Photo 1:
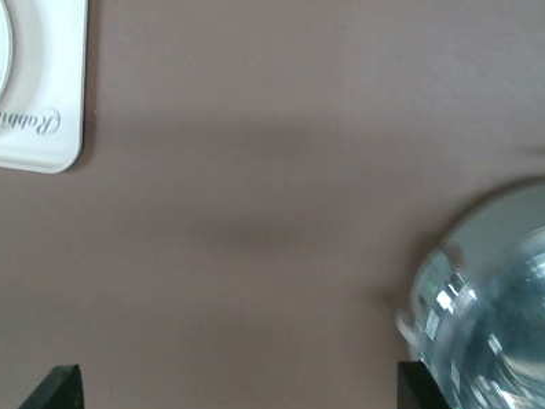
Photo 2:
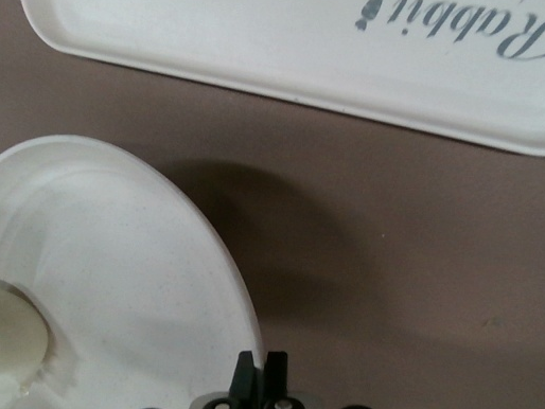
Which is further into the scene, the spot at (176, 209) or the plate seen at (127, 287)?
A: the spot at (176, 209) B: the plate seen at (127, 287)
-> B
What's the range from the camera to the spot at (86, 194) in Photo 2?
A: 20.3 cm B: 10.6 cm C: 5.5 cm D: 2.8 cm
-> A
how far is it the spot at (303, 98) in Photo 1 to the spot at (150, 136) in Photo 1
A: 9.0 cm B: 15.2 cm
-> B
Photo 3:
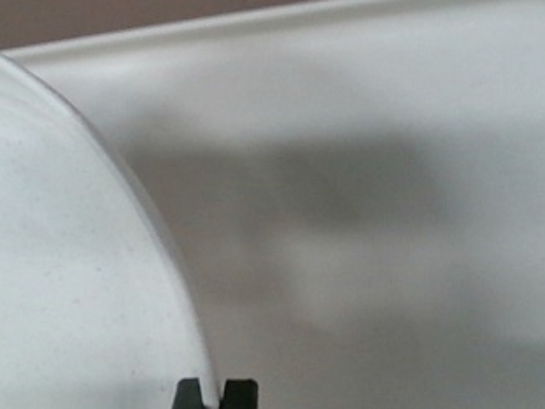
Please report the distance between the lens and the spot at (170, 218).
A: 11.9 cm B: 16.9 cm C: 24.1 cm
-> C
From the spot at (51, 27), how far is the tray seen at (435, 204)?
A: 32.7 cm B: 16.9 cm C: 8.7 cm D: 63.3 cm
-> B
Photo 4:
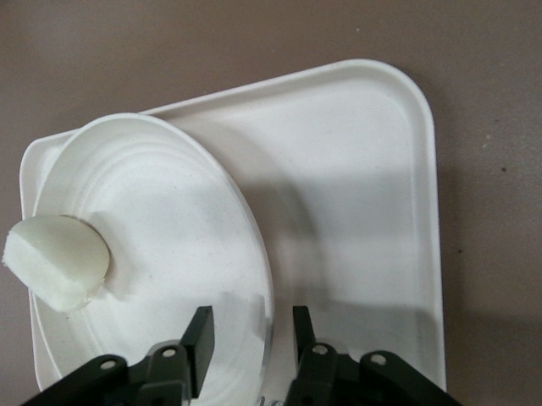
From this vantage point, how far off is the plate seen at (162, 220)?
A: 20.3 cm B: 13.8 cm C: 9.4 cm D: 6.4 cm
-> A
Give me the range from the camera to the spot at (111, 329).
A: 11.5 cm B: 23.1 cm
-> B
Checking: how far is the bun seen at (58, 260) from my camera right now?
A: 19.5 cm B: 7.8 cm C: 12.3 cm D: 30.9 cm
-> A
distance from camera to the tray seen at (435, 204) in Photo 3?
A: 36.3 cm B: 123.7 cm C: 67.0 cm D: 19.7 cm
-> D
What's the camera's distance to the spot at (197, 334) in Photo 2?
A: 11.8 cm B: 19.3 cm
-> B
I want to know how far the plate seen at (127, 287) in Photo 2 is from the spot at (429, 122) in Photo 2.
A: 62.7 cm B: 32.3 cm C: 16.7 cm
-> C
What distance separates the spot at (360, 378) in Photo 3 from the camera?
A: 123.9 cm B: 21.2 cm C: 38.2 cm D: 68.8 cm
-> B
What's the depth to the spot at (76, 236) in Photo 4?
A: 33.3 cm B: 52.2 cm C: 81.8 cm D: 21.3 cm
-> D
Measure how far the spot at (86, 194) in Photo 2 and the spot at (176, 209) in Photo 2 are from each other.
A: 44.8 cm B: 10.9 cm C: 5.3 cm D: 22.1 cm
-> C
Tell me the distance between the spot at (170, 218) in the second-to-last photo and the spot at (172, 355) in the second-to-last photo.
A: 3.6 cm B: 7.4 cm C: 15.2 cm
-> B
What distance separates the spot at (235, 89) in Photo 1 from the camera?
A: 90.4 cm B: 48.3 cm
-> B
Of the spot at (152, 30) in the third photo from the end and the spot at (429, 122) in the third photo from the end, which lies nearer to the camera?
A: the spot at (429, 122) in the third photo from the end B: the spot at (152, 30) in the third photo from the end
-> A
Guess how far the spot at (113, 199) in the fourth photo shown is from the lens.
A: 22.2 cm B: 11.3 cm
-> A
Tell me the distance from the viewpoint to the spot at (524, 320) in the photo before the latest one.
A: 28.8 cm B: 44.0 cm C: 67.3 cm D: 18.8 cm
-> D
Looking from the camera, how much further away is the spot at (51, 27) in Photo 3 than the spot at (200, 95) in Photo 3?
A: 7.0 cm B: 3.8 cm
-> B
